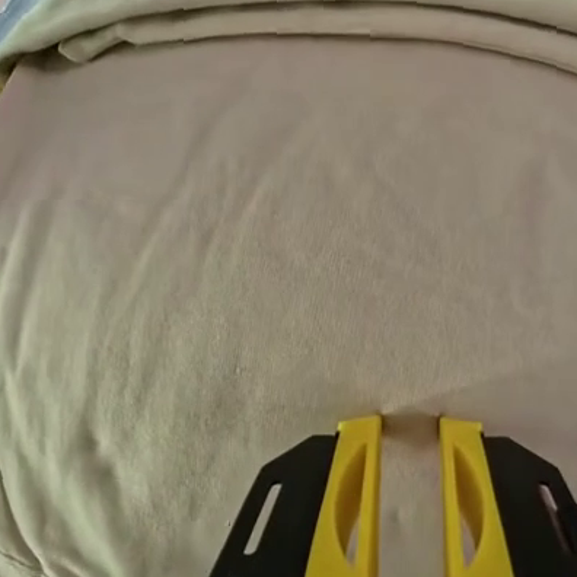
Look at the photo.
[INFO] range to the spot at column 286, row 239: 0.190 m
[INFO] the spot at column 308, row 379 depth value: 0.173 m
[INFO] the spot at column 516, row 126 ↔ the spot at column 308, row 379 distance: 0.149 m
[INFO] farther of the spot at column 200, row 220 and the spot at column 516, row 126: the spot at column 200, row 220
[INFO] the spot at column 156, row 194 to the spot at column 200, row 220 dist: 0.035 m
